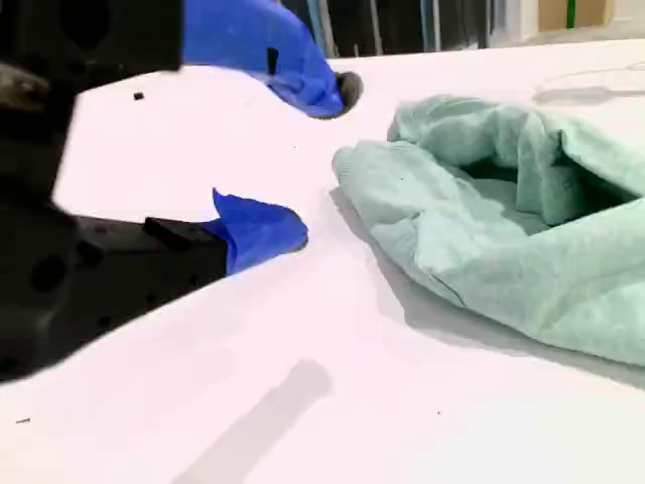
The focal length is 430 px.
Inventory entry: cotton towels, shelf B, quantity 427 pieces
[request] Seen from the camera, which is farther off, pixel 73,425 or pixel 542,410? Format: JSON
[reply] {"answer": "pixel 73,425"}
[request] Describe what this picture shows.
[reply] A black gripper with blue material on its fingertips is next to a crumpled pale green cloth on a white surface.
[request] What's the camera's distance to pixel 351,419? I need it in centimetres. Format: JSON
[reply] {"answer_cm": 11.8}
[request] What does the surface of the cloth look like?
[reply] The cloth is a plain colour with soft folds and wrinkles.
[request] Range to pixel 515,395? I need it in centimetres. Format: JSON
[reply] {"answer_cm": 11.6}
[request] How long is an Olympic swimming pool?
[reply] An Olympic swimming pool is 50 metres long.
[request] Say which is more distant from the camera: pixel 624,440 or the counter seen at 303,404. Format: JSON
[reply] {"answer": "counter seen at 303,404"}
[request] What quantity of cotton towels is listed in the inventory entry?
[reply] 427 pieces
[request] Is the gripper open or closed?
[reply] The gripper is open, with a gap between its two fingers.
